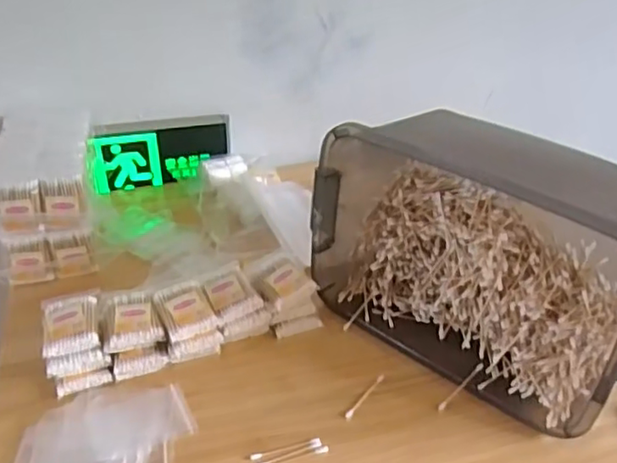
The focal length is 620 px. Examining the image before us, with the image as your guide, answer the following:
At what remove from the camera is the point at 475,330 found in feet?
2.412

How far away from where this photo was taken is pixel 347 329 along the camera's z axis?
0.761 m

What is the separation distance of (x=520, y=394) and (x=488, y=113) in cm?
164.1

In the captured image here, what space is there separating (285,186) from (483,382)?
1.505ft

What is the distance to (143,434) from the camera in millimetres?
639

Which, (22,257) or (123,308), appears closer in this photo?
(123,308)

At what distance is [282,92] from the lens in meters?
1.037

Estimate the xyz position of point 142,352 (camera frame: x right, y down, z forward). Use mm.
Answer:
(-186, 135, 696)

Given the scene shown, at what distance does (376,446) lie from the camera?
0.634 m

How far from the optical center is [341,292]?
2.637 feet

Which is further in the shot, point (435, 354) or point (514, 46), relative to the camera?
point (514, 46)

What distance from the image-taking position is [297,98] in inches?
41.22

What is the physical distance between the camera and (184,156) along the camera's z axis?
3.361ft

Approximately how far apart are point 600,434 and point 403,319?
245 millimetres

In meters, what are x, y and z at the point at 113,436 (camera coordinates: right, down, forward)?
(-0.199, 0.209, 0.635)

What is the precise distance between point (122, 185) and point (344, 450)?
1.957 ft

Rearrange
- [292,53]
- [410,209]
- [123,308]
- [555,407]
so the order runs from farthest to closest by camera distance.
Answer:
[292,53], [410,209], [123,308], [555,407]

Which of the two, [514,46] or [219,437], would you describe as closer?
[219,437]

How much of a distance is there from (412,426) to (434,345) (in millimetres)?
116

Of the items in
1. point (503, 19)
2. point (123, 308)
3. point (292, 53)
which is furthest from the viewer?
point (503, 19)

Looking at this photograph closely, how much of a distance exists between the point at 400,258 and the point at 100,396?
15.30 inches

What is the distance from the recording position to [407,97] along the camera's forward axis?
2326mm

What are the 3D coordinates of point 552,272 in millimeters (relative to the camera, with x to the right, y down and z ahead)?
(281, 47, 716)
